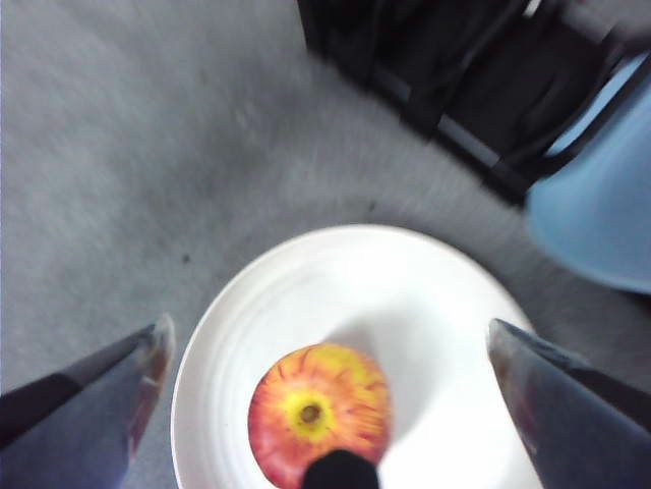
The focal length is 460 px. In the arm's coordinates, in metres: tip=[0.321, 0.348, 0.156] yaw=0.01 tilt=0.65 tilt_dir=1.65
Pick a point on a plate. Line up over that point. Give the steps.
Plate: at (407, 295)
Spot straight below the gripper: (340, 346)
Offset right in the picture ≈ 0.037 m
Offset up in the picture ≈ 0.032 m
Picture right, in the arm's axes = (cos(yaw), sin(yaw)) = (cos(0.01), sin(0.01)) = (1.000, 0.010)
Picture up, in the arm's axes = (-sin(yaw), cos(yaw)) = (-0.010, 1.000)
Move = offset right * picture right + offset up * picture up = 0.037 * (1.000, 0.010) + 0.032 * (-0.010, 1.000) = (0.037, 0.032) m
Goal = tip + move = (0.321, 0.348) + (0.037, 0.032) = (0.358, 0.380) m
Distance to move = sqrt(0.037^2 + 0.032^2) = 0.049 m
Lined up before moving (within 0.02 m)? 0.049 >= 0.02, so no
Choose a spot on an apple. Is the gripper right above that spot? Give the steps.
Apple: at (317, 413)
Spot straight below the gripper: (340, 346)
Offset right in the picture ≈ -0.009 m
Offset up in the picture ≈ -0.028 m
Picture right, in the arm's axes = (cos(yaw), sin(yaw)) = (cos(0.01), sin(0.01)) = (1.000, 0.010)
Picture up, in the arm's axes = (-sin(yaw), cos(yaw)) = (-0.010, 1.000)
Move = offset right * picture right + offset up * picture up = -0.009 * (1.000, 0.010) + (-0.028) * (-0.010, 1.000) = (-0.009, -0.028) m
Goal = tip + move = (0.321, 0.348) + (-0.009, -0.028) = (0.312, 0.320) m
Distance to move = sqrt((-0.009)^2 + (-0.028)^2) = 0.029 m
Lined up (within 0.02 m)? 0.029 >= 0.02, so no
